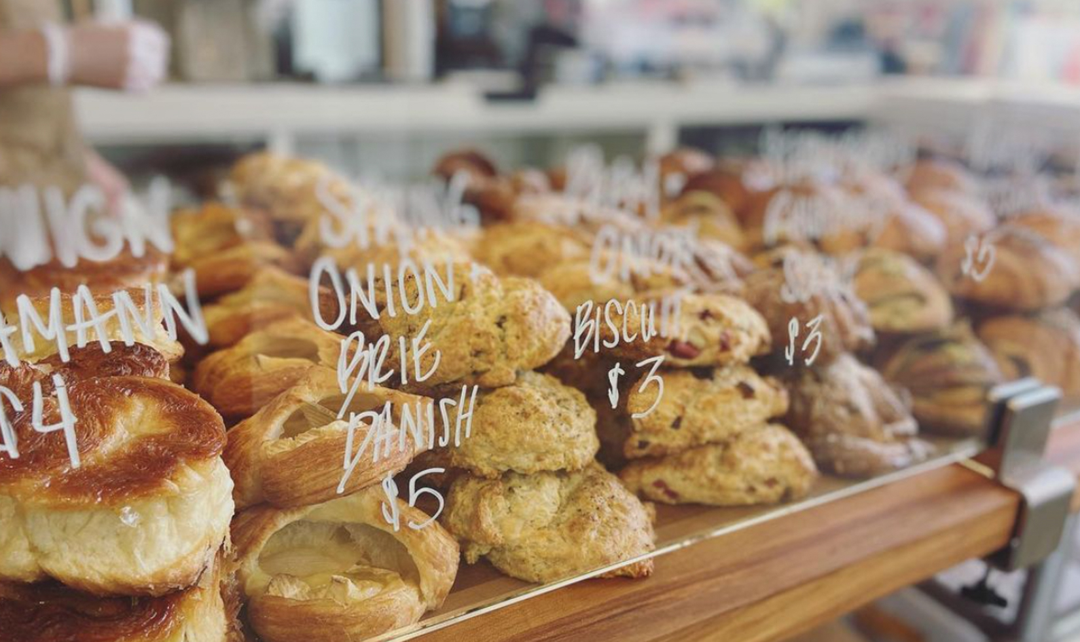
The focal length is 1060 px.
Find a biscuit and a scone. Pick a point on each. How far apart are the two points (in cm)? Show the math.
Biscuit: at (551, 524), depth ≈ 47.5 cm
Scone: at (474, 327), depth ≈ 45.4 cm
Difference in the image plane ≈ 9.5 cm
Depth difference = 47.5 - 45.4 = 2.1 cm
Straight-line distance = √(difference in the image plane² + depth difference²) = √(9.5² + 2.1²) = 9.7 cm
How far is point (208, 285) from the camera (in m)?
0.551
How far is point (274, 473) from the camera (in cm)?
41.3
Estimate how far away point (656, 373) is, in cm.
50.2
